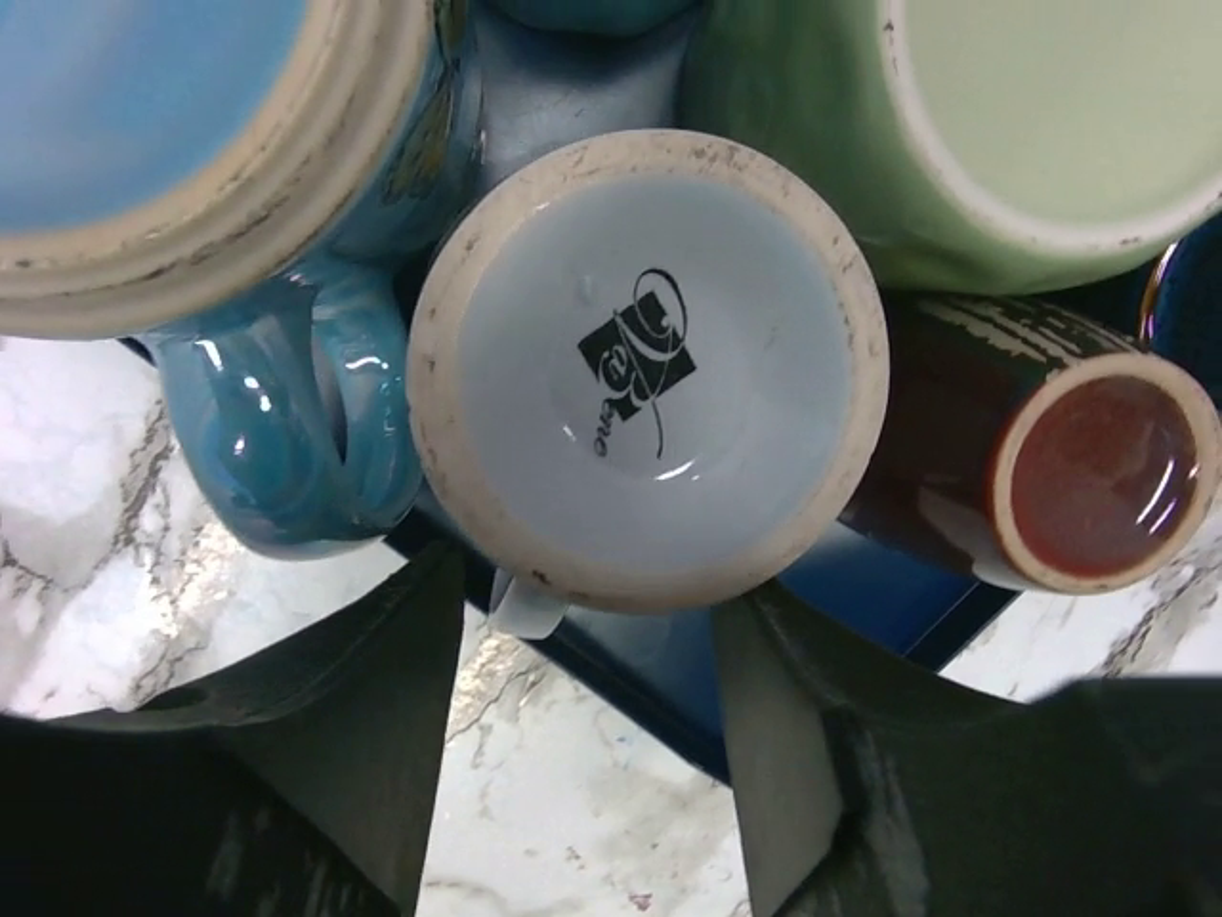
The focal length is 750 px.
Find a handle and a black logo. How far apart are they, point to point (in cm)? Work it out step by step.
Handle: at (294, 491), depth: about 10.1 cm
Black logo: at (638, 358), depth: about 10.3 cm
Difference across the image: about 5.0 cm
Depth difference = 10.3 - 10.1 = 0.2 cm
Total distance = sqrt(difference across the image^2 + depth difference^2) = sqrt(5.0^2 + 0.2^2) = 5.0 cm
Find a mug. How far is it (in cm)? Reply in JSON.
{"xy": [218, 214], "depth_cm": 7.2}
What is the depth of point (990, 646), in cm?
23.7
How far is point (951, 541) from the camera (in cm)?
13.8
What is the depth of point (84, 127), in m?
0.067
